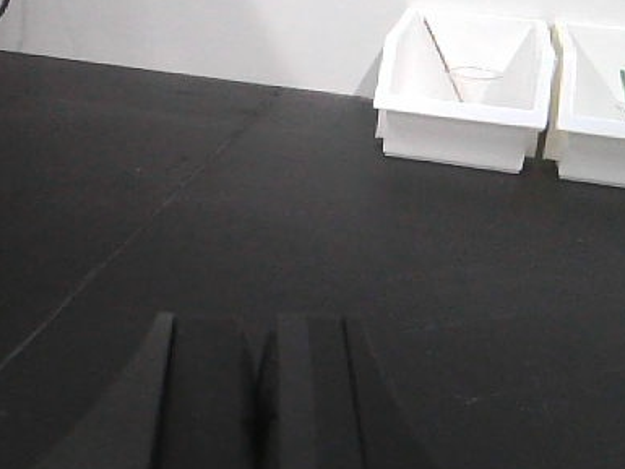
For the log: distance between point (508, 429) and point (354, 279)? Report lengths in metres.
Close to 0.163 metres.
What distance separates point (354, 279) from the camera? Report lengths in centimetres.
Somewhere near 55.5 centimetres.
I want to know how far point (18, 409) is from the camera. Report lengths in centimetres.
Maybe 40.5 centimetres.
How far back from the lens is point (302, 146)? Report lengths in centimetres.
About 79.4 centimetres.
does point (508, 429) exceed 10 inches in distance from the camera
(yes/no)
Yes
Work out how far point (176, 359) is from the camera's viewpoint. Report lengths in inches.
It's 4.1 inches away.
